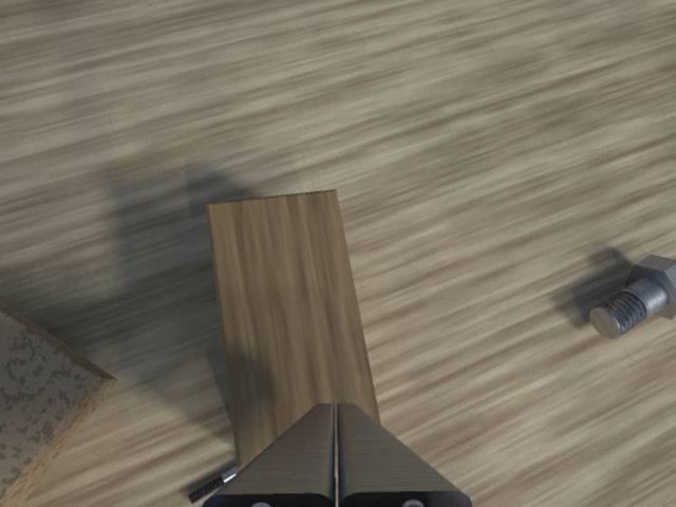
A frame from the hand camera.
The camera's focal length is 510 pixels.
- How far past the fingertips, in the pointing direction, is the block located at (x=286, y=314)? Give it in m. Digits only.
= 0.045
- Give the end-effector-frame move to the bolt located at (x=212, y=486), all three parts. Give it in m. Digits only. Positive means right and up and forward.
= [-0.056, -0.077, +0.045]
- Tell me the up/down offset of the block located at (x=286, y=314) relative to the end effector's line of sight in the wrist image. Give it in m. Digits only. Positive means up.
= +0.013
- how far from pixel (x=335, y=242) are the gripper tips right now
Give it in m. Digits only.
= 0.075
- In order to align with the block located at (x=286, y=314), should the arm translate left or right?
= left
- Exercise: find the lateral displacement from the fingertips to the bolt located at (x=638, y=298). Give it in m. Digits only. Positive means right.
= +0.165
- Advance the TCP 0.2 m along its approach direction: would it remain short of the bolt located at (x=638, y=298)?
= Nope.
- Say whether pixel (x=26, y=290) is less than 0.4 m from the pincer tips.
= Yep.
